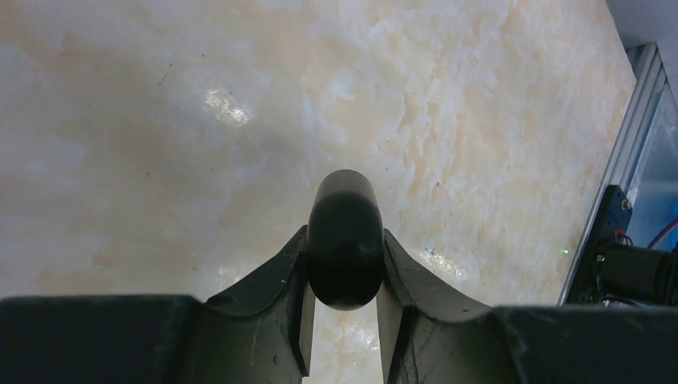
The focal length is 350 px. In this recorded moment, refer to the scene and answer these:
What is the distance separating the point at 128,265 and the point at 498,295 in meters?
0.300

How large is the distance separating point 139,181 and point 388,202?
148 mm

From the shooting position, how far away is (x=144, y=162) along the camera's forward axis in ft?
0.511

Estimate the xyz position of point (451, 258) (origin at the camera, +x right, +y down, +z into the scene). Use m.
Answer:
(0.086, 0.054, 0.279)

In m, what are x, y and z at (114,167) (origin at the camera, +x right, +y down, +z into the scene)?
(-0.101, -0.011, 0.150)

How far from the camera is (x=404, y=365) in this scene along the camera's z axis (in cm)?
6.8

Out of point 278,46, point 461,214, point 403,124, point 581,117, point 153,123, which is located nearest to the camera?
point 153,123

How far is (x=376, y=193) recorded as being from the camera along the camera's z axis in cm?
23.1

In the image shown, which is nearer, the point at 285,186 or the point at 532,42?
the point at 285,186

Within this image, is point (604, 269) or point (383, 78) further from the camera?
point (604, 269)

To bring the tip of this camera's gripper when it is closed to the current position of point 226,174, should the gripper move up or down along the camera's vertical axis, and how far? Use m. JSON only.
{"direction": "up", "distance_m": 0.028}

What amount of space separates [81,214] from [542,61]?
0.377 metres

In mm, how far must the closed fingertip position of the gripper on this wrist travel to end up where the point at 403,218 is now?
106

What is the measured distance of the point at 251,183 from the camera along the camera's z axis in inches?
7.24

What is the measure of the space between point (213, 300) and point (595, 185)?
0.477 meters

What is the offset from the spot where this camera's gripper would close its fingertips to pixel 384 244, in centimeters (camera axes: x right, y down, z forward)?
(1.4, -0.2, -3.1)

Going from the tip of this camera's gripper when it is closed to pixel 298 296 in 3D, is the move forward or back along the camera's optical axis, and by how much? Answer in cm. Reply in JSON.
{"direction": "back", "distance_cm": 6.2}

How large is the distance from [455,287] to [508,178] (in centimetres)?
11.2

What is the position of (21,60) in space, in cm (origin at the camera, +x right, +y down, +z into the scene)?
(-12.3, -5.0, 13.1)

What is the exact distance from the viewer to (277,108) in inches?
7.40

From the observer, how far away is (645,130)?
0.475 m

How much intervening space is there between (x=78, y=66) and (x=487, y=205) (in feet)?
0.950

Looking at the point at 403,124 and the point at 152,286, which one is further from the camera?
the point at 403,124

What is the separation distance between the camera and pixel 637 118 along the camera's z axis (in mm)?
463

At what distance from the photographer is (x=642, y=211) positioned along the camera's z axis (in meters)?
0.500

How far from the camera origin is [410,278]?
8.9 cm

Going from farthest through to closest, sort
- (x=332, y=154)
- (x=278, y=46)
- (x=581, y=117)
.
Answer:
1. (x=581, y=117)
2. (x=332, y=154)
3. (x=278, y=46)
